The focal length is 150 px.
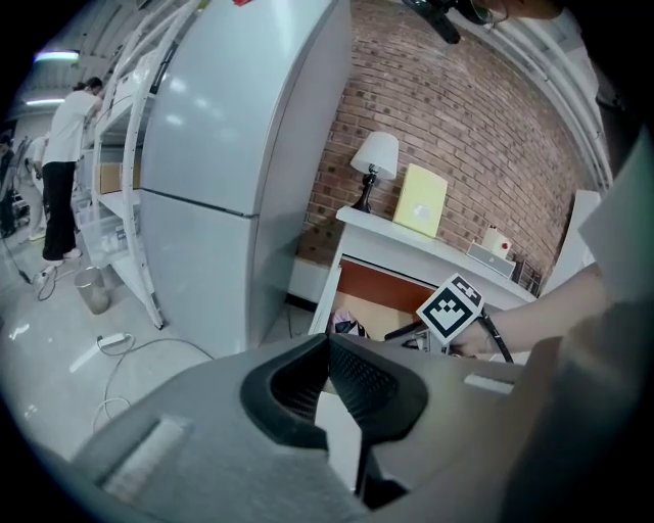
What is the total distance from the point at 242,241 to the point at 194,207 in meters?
0.157

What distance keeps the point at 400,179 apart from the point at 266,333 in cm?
107.4

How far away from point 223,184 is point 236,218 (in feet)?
0.255

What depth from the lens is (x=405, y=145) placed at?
25.46 inches

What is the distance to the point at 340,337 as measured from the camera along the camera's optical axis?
99 mm

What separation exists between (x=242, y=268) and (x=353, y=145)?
2.602ft

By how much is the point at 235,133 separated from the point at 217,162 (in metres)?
0.072

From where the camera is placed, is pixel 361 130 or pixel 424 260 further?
pixel 361 130

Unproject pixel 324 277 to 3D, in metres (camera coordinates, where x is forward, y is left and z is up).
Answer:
(0.980, 0.015, -0.099)

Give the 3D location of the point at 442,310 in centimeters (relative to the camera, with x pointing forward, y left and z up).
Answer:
(19.5, -17.5, -7.3)

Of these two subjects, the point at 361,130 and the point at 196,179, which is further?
the point at 361,130

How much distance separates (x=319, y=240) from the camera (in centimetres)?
90.8

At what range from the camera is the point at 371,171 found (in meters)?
0.631

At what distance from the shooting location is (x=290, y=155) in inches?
14.27

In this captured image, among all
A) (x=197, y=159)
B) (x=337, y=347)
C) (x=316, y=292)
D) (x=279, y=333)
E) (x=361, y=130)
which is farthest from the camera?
(x=316, y=292)

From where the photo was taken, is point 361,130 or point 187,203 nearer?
point 187,203

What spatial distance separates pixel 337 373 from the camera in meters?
0.094

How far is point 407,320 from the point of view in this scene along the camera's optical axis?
432 millimetres

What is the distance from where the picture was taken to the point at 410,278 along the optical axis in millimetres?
359

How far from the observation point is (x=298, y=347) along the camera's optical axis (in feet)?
0.278

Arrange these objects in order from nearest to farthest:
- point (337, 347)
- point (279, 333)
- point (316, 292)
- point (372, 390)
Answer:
point (372, 390)
point (337, 347)
point (279, 333)
point (316, 292)

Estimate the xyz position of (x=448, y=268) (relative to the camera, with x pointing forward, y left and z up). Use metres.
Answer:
(0.305, -0.281, -0.014)

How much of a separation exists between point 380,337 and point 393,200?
2.287 feet
